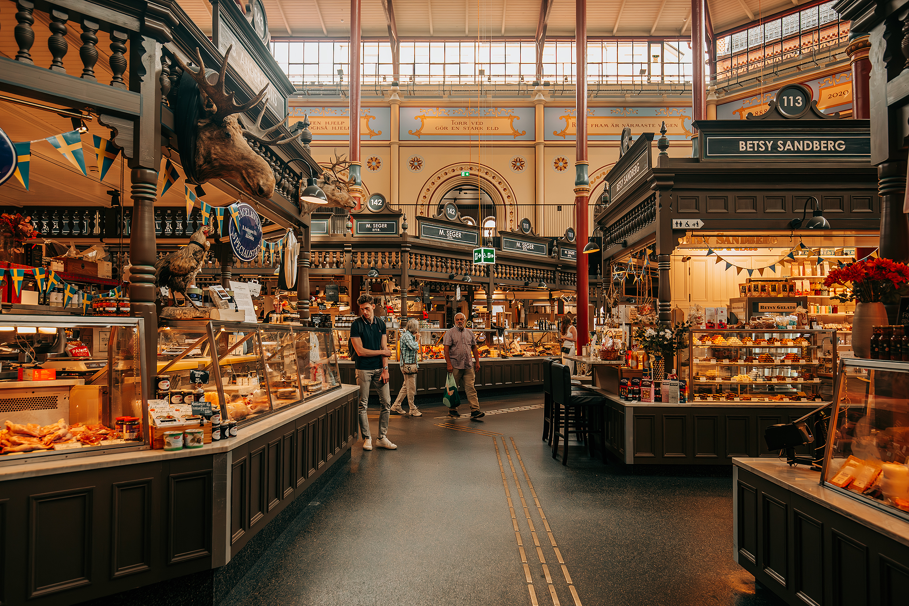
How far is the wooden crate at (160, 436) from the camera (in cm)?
270.1
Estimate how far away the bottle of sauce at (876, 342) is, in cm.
250.0
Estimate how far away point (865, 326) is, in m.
2.775
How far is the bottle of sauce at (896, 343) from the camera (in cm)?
235.9
